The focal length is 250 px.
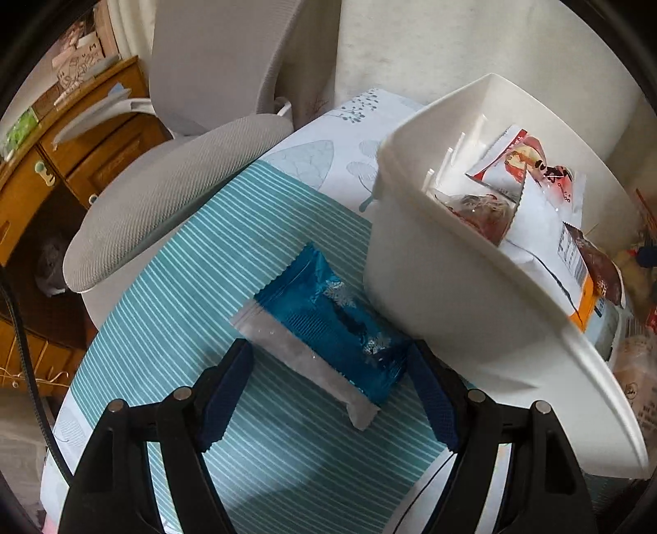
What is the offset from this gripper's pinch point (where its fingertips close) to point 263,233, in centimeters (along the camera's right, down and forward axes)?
(-3.9, -6.3, 2.0)

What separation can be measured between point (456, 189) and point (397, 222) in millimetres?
147

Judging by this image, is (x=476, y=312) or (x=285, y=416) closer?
(x=476, y=312)

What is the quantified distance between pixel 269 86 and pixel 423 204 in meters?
0.310

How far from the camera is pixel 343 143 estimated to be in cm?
19.1

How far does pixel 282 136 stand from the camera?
193 mm

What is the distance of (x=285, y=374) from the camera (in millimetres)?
118

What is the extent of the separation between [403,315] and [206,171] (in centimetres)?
16.2

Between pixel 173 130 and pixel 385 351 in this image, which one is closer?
pixel 385 351

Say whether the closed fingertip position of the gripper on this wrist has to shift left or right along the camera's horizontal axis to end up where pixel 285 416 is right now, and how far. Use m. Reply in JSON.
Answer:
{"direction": "left", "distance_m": 0.020}

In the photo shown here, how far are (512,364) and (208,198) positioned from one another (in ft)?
0.662

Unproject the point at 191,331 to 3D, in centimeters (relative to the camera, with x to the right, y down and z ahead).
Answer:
(-7.4, 2.9, 12.3)

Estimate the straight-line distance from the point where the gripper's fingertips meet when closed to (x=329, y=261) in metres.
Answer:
0.047

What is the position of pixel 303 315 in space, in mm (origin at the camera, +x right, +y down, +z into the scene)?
(-11, 17, 115)

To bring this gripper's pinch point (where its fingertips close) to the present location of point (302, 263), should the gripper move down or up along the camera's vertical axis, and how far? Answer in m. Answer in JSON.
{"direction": "up", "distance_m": 0.042}

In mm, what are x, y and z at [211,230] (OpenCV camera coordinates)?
(-75, -31, 150)

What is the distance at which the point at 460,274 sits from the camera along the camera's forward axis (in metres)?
0.062

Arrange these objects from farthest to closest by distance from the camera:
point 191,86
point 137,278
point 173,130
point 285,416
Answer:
point 173,130, point 191,86, point 137,278, point 285,416

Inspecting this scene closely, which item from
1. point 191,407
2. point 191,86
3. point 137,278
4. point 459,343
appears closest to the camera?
point 191,407

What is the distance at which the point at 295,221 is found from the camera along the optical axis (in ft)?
0.508

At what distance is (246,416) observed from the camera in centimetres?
10.7

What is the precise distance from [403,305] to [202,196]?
150 mm

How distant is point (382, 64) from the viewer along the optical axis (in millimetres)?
218

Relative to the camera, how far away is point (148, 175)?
14.5 centimetres

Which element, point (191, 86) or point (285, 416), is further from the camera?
point (191, 86)

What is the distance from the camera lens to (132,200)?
0.438 feet

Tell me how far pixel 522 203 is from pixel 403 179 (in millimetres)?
74
